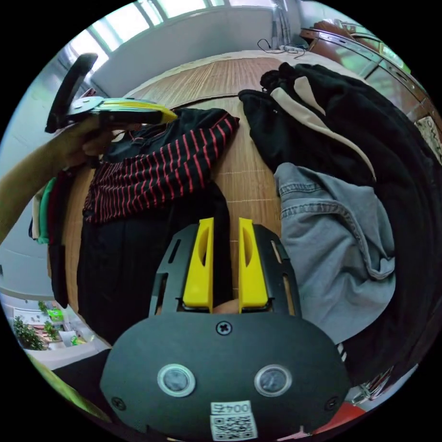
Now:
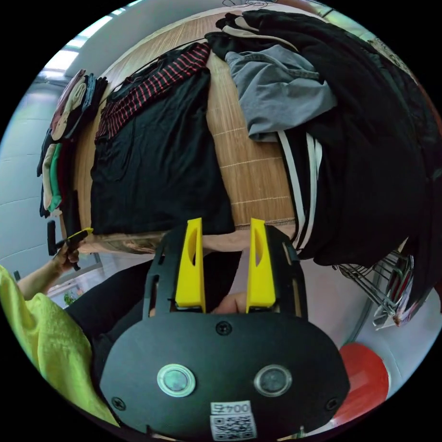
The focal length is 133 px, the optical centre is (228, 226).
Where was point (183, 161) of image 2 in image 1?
hidden
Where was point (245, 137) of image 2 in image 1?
hidden
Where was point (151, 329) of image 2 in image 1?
on the gripper
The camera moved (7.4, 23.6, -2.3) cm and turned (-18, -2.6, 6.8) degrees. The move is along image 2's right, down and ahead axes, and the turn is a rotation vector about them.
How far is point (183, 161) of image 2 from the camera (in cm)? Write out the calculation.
In image 1: hidden, so can't triangulate
Depth ≈ 21.9 cm
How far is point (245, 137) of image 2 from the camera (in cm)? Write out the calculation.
In image 1: hidden, so can't triangulate
Depth ≈ 19.5 cm
